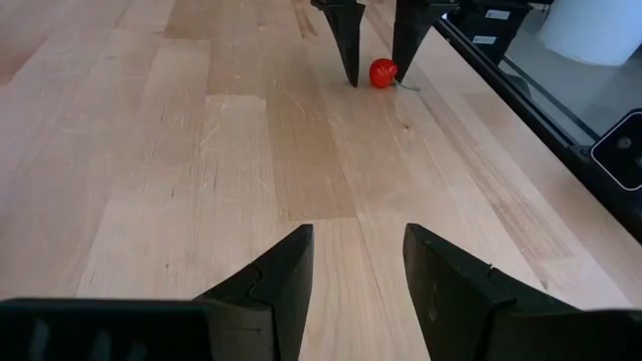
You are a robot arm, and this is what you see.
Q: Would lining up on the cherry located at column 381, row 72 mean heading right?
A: Yes.
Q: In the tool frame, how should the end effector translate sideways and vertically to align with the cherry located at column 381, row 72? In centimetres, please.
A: 4.1 centimetres right and 5.0 centimetres up.
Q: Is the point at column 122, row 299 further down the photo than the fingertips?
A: Yes.
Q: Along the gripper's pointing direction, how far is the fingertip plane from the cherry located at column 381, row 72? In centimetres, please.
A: 21.3 centimetres.
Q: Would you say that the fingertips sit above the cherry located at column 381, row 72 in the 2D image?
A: No.
